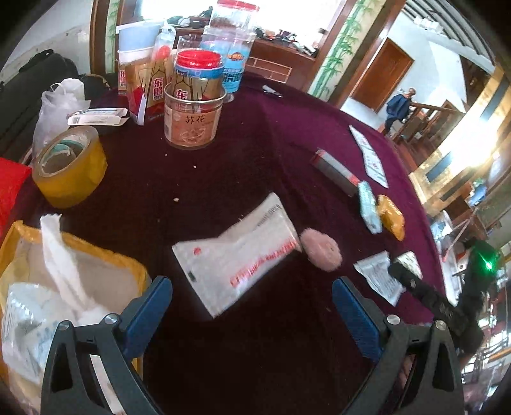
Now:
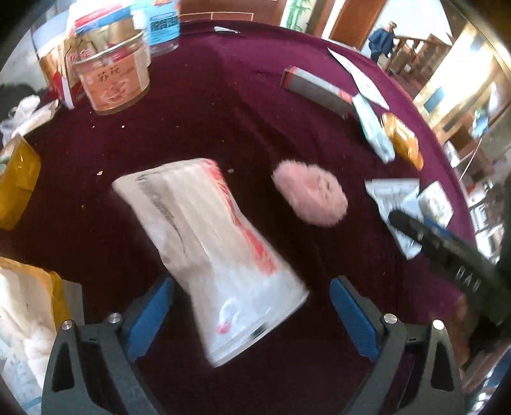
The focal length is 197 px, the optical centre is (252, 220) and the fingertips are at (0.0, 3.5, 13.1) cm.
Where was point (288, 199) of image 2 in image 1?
[307, 250]
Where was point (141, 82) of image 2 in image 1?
[212, 133]
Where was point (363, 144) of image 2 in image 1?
[359, 219]
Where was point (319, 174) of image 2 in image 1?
[328, 240]
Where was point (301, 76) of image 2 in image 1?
[325, 159]
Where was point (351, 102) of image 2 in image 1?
[357, 186]
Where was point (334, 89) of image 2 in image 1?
[346, 173]
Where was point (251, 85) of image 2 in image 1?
[288, 157]
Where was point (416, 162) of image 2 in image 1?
[397, 235]
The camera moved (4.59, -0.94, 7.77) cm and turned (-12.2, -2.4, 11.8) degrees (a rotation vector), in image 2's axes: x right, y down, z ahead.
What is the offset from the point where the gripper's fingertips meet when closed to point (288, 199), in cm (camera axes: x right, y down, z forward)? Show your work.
In image 1: (307, 250)
Lens distortion: too large to triangulate
Depth by eye ≈ 12.4 cm
Right of the camera = (x − centre x) × depth / focal length = (288 − 252) × 12.4 / 197 = 2.3 cm
Down from the camera = (y − centre y) × depth / focal length = (199 − 220) × 12.4 / 197 = -1.3 cm
From the fingertips = (right, down, depth) − fingertips = (2.3, -1.3, 12.4) − (0.0, 3.5, 13.1) = (2.3, -4.8, -0.7) cm
Between the fingers? no
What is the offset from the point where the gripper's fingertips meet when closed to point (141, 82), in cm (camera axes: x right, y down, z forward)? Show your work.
In image 1: (212, 133)
Lens distortion: too large to triangulate
Depth by eye ≈ 15.4 cm
Right of the camera ≈ -12.5 cm
Down from the camera ≈ -15.5 cm
From the fingertips = (right, down, depth) − fingertips = (-12.5, -15.5, 15.4) − (0.0, 3.5, 13.1) = (-12.5, -19.0, 2.3) cm
Between the fingers? no
